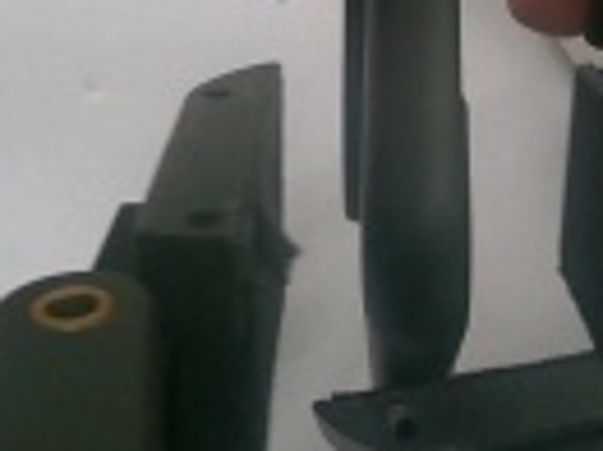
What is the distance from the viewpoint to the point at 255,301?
8.3cm

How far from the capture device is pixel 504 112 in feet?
1.18

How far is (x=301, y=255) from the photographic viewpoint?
31.0 cm

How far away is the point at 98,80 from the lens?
0.30 meters

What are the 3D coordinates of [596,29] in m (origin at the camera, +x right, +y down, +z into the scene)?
(0.054, -0.036, 0.179)

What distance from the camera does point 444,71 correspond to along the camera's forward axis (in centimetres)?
11.6

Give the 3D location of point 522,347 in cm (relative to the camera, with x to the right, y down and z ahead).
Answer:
(7.4, 4.0, 33.7)

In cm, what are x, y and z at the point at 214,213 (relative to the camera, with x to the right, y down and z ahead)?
(-0.7, -0.1, 8.2)

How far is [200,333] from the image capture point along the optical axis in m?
0.08

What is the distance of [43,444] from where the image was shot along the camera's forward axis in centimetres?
6.3

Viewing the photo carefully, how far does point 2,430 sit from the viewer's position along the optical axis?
0.06m

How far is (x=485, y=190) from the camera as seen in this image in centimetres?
34.6
